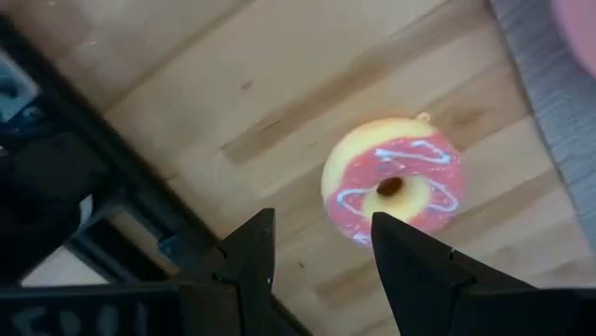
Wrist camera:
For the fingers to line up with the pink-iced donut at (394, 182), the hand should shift 4.9 cm to the right.
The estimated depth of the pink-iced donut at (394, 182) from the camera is 19.2 cm.
